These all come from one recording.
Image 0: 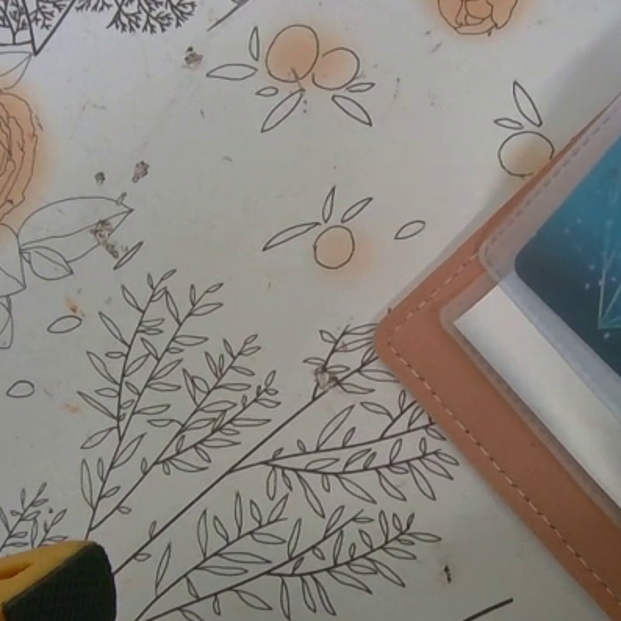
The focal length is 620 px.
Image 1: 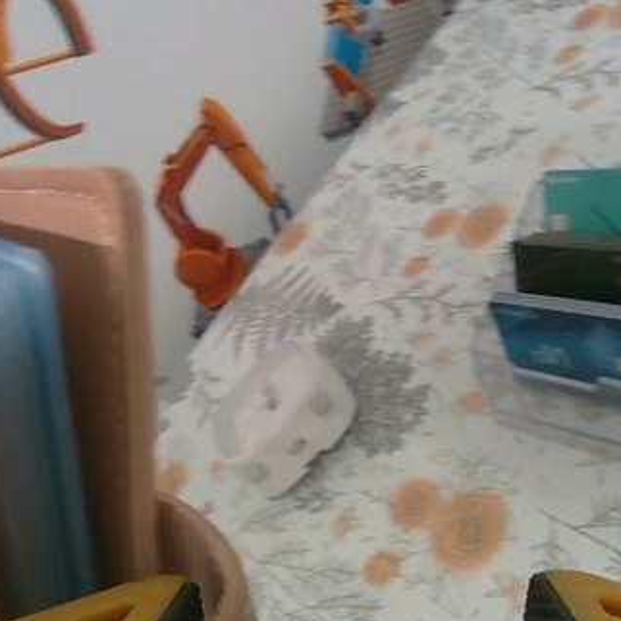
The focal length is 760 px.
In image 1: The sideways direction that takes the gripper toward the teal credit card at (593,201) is right.
